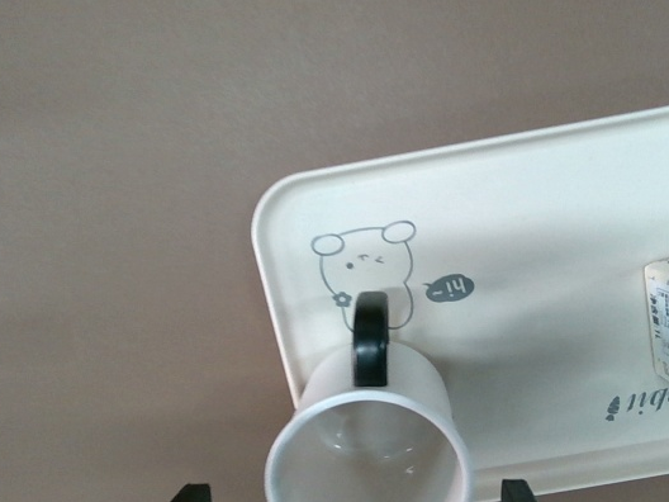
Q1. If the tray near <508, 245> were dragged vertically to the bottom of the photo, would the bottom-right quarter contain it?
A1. yes

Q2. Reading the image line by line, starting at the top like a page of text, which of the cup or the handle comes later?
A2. the cup

